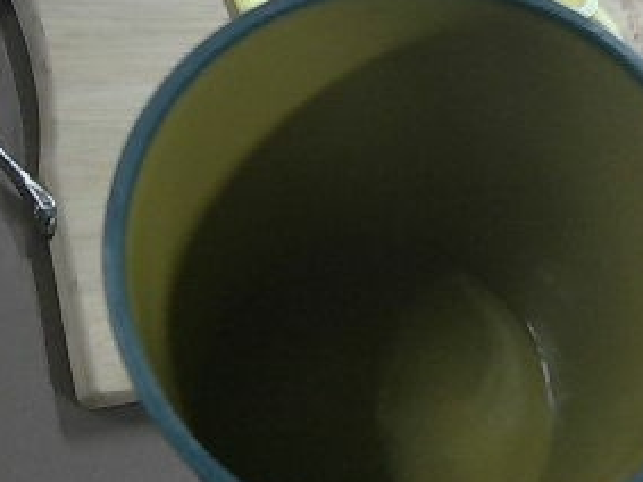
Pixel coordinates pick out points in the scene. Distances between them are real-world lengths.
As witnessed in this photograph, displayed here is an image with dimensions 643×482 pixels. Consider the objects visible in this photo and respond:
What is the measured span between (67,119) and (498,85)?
0.762 feet

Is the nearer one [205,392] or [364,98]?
[364,98]

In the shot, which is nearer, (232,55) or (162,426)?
(162,426)

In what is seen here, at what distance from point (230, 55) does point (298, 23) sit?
1.1 cm

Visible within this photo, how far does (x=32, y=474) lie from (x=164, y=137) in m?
0.223

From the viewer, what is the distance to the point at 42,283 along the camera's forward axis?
13.77 inches

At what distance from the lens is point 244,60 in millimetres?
140

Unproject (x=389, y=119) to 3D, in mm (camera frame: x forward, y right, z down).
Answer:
(162, 10, -19)

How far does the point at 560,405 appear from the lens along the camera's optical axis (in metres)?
0.177

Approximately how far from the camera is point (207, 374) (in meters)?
0.182

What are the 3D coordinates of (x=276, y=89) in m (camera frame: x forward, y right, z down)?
(0.150, -0.006, -0.022)

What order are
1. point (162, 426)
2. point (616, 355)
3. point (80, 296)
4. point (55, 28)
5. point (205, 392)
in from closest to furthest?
point (162, 426), point (616, 355), point (205, 392), point (80, 296), point (55, 28)

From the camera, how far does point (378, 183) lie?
6.84 inches

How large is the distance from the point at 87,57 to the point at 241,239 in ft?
0.714

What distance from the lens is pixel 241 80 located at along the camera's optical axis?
0.468 feet

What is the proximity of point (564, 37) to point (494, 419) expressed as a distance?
7.0 cm

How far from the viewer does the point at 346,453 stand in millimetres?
184

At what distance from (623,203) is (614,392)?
28mm

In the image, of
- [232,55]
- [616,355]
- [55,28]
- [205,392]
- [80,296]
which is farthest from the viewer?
[55,28]

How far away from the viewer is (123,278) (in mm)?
122

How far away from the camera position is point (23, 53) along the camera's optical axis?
1.216 feet

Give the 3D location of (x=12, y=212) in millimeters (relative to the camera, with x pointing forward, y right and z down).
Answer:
(353, -104, -10)

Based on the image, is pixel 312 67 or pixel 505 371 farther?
pixel 505 371
